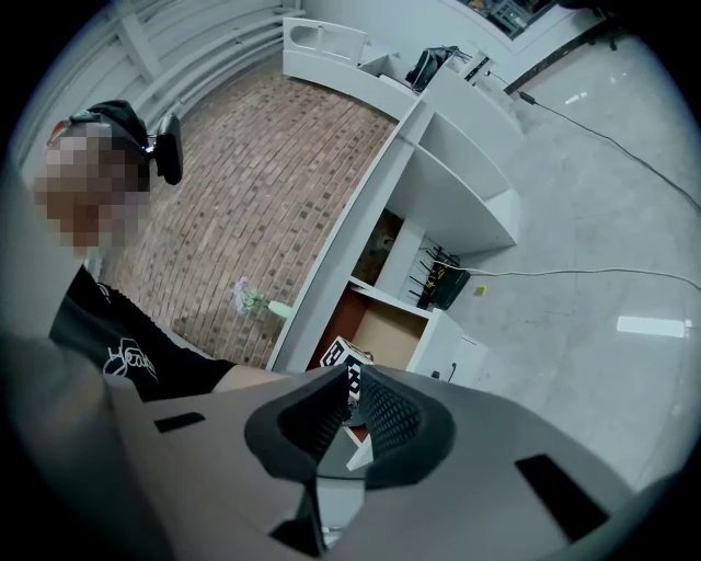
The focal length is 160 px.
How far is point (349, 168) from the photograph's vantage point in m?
1.029

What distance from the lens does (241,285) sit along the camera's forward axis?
70.9 centimetres

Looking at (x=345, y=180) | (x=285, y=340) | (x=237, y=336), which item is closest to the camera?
(x=285, y=340)

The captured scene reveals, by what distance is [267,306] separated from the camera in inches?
35.23

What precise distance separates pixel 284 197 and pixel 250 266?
47.3 centimetres

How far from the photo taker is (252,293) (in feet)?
2.414

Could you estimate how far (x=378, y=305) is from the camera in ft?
1.698

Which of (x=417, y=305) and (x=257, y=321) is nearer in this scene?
(x=257, y=321)

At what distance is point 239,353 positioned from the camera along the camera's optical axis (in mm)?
854

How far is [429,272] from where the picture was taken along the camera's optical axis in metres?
1.036

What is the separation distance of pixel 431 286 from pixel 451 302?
19.9 centimetres

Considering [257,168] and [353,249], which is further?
[257,168]

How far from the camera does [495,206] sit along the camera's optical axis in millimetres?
738

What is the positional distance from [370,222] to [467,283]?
73.3cm

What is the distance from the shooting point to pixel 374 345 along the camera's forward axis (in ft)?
1.541

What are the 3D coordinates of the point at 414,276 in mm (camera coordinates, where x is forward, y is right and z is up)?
(1010, 394, 12)

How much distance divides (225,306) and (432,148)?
1.474 metres

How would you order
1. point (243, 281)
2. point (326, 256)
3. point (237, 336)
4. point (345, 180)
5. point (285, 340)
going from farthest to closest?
point (345, 180), point (237, 336), point (243, 281), point (326, 256), point (285, 340)

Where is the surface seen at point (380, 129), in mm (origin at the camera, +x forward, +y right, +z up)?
(1097, 236, 1247)

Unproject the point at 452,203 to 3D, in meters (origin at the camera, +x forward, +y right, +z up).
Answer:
(0.645, 0.456, 0.342)

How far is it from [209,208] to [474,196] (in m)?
1.441

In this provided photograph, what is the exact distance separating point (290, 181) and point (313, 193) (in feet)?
0.571

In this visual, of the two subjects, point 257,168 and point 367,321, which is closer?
point 367,321
